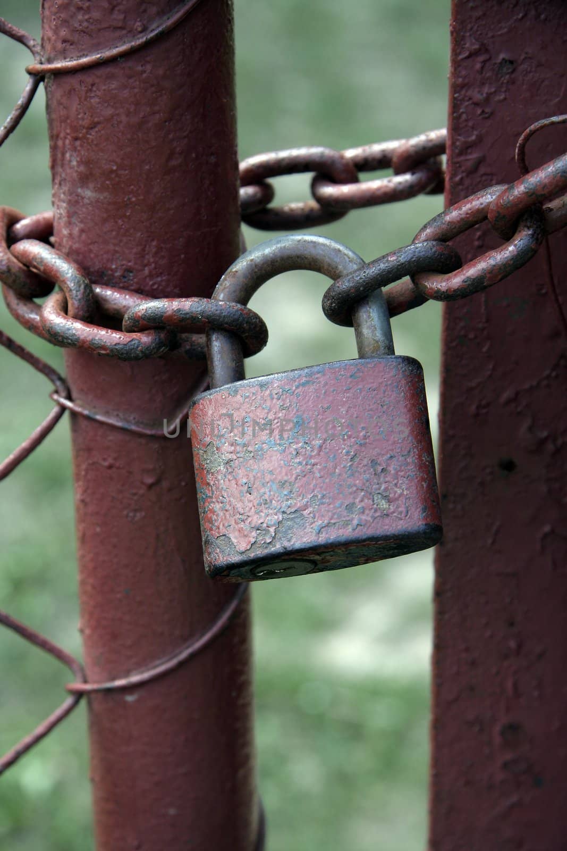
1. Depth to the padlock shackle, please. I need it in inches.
12.5 inches
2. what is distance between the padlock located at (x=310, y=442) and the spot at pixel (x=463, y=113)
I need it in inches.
3.4 inches
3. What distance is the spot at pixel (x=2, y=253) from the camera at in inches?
12.9 inches
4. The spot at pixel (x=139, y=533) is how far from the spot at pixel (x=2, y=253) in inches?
2.9 inches
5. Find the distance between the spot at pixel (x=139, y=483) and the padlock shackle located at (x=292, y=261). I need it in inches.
2.6 inches
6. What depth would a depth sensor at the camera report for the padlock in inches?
12.1 inches
